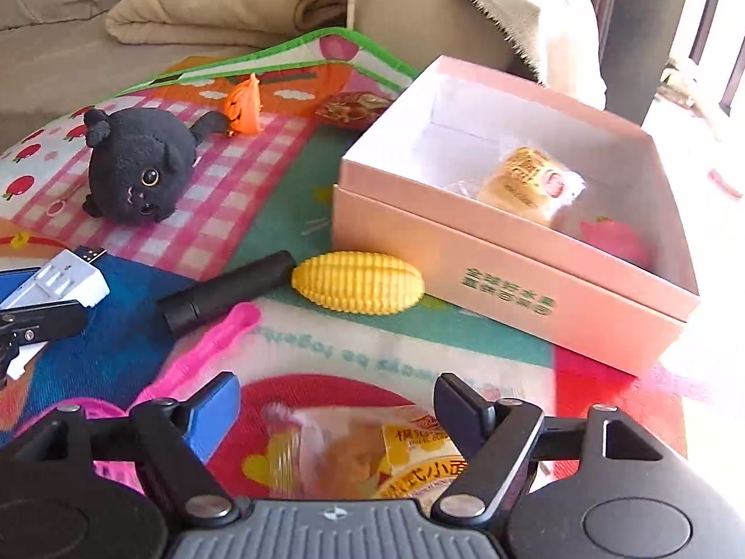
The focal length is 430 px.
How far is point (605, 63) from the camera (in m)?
0.723
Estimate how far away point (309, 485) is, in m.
0.156
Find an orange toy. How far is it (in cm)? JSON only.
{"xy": [243, 105], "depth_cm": 31.9}
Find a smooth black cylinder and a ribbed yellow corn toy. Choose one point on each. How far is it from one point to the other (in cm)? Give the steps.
Smooth black cylinder: at (228, 289), depth ≈ 21.2 cm
Ribbed yellow corn toy: at (358, 283), depth ≈ 20.9 cm
Offset across the image ≈ 6.5 cm
Depth offset = 21.2 − 20.9 = 0.3 cm
Straight-line distance = √(offset across the image² + depth offset²) = √(6.5² + 0.3²) = 6.5 cm
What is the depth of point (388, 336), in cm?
21.8
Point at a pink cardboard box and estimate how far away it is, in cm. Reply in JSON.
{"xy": [512, 265], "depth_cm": 19.3}
